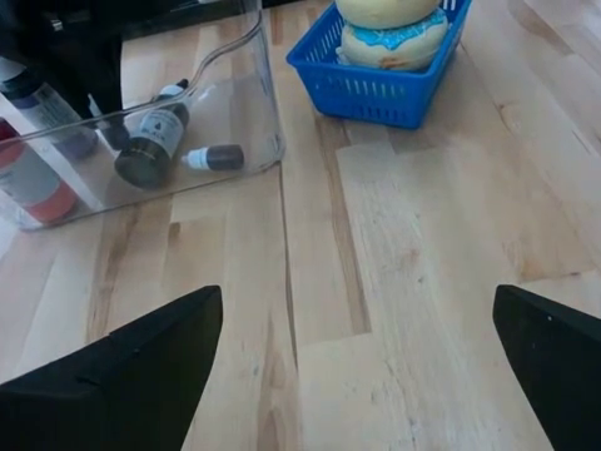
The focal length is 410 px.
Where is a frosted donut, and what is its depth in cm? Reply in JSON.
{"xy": [400, 49], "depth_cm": 28.9}
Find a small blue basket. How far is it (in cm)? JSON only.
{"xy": [368, 94], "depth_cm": 30.4}
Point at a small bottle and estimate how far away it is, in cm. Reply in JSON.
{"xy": [143, 160], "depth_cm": 28.7}
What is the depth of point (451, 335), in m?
0.22
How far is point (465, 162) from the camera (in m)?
0.29
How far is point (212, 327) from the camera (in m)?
0.10
